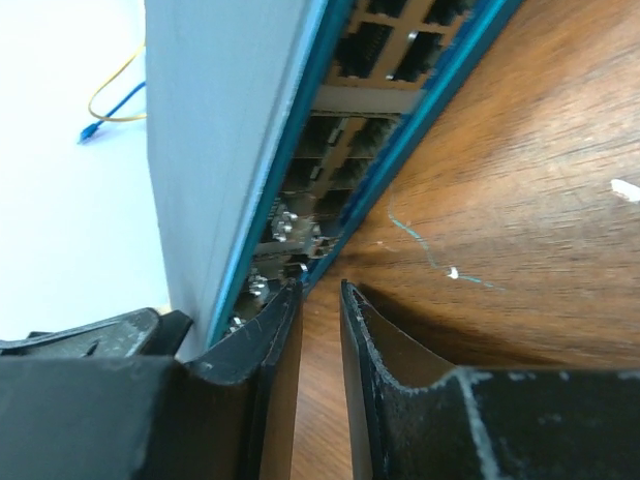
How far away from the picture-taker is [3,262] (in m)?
0.588

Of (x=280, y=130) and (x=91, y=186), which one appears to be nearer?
(x=280, y=130)

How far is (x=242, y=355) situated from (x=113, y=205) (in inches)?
26.12

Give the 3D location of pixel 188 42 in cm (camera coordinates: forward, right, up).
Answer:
(18.0, -5.8, 8.7)

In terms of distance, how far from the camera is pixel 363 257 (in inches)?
5.66

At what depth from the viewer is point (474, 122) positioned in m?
0.093

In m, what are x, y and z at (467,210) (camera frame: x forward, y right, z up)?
(0.098, 0.036, 0.007)

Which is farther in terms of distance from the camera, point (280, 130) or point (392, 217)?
point (392, 217)

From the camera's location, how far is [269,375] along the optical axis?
81 millimetres

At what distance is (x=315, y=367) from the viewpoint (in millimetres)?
194

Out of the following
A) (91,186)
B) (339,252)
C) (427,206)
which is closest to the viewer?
(427,206)

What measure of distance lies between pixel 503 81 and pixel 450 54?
13 mm

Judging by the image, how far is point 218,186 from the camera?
149mm

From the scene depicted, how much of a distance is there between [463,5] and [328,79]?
1.15 inches

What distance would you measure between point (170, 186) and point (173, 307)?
4.99 inches

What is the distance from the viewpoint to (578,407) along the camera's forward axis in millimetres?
31

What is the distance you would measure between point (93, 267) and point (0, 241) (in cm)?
12.6

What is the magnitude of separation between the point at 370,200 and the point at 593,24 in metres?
0.073

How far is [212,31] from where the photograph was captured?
0.450 ft

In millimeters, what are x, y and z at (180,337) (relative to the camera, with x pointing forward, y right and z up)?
(243, -83, -58)

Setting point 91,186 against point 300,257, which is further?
point 91,186

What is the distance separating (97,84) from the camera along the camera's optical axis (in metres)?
0.664

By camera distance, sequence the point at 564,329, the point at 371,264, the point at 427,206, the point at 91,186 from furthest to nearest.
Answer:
the point at 91,186 > the point at 371,264 > the point at 427,206 > the point at 564,329
